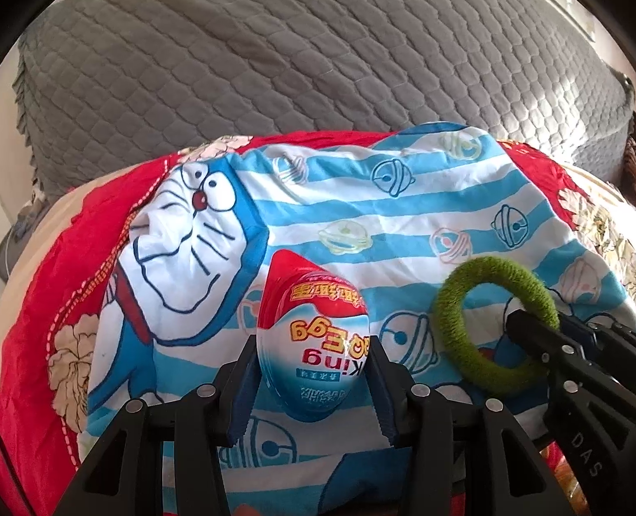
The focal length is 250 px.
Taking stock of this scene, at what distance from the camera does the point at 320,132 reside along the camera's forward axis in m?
0.319

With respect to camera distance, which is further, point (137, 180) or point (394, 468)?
point (137, 180)

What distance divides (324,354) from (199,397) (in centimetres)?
4.5

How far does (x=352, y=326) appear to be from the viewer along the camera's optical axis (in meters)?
0.092

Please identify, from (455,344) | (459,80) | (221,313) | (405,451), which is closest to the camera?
(405,451)

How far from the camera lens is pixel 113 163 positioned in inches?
13.61

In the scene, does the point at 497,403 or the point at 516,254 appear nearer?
the point at 497,403

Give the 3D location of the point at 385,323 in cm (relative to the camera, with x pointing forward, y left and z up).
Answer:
(13.3, -3.7, -3.5)

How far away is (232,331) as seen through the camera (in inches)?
5.25

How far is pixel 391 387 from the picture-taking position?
7.5cm

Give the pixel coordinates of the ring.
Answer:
(496, 324)

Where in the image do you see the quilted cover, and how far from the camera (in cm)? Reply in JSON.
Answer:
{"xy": [319, 63], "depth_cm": 31.6}

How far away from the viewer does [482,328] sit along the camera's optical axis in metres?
0.125

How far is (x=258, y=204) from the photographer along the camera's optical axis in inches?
7.72

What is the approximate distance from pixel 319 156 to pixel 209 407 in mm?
186

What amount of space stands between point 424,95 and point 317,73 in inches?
7.55

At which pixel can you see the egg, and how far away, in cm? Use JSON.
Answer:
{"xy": [312, 348], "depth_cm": 8.5}

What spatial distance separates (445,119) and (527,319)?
43.0 centimetres

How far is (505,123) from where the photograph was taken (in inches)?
15.04

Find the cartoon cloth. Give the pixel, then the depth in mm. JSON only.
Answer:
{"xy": [401, 208], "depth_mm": 197}

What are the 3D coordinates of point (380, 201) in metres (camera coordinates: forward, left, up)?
(0.202, -0.051, 0.047)
